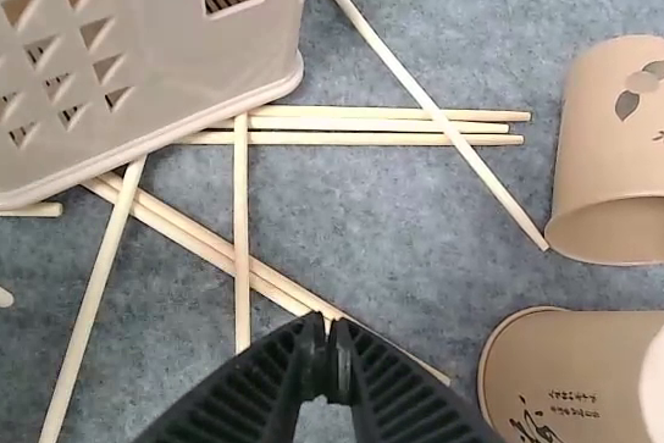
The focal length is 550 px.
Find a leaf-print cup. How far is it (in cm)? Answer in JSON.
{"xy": [640, 147], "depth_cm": 21.7}
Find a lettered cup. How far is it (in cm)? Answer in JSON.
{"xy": [609, 396], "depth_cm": 17.1}
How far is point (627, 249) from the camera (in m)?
0.264
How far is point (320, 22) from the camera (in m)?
0.269
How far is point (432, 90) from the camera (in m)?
0.273
